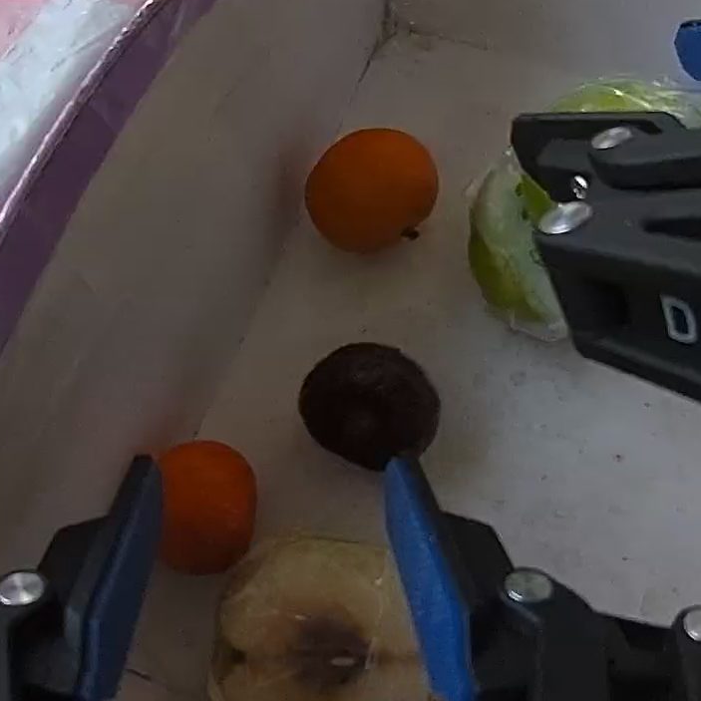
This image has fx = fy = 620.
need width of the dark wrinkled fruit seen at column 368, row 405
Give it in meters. 0.041 meters
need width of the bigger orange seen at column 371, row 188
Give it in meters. 0.045 meters
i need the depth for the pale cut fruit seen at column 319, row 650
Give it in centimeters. 13.2 centimeters
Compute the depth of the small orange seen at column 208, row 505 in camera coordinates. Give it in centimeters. 15.1 centimeters
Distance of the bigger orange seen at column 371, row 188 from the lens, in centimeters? 18.6 centimeters
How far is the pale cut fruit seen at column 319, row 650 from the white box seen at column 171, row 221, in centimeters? 11.0 centimeters
